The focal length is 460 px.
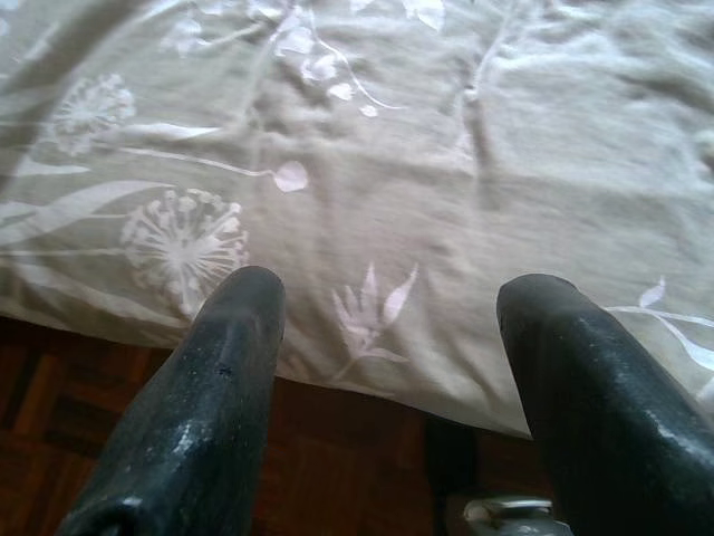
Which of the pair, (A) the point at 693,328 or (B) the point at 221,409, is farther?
(A) the point at 693,328

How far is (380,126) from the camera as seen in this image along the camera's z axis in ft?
0.92

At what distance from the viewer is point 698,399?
0.23 metres

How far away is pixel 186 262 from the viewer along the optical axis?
0.932ft

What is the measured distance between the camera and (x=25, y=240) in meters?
0.30

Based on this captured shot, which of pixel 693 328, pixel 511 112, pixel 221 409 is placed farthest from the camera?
pixel 511 112

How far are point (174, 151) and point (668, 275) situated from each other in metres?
0.30

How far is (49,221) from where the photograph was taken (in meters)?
0.29

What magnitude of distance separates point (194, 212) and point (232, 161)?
0.132ft

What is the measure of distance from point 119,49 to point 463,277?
0.900 ft

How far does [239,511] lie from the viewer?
6.6cm

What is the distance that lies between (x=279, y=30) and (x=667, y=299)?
0.29 m

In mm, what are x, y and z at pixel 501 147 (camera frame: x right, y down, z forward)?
(86, -71, 273)

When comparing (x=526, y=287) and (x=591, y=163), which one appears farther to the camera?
(x=591, y=163)

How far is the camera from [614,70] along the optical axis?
10.85 inches

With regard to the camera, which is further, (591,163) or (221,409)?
(591,163)

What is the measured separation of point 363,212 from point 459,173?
0.204 ft

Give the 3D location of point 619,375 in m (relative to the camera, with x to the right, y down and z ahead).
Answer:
(0.036, 0.015, 0.062)

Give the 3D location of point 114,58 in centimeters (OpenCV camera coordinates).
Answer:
(-16.5, -14.0, 30.6)

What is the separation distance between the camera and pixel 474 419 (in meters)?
0.27

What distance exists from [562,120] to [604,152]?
0.101 feet

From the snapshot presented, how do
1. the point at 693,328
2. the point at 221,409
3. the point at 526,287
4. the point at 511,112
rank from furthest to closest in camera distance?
the point at 511,112, the point at 693,328, the point at 526,287, the point at 221,409

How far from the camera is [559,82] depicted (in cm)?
27.8
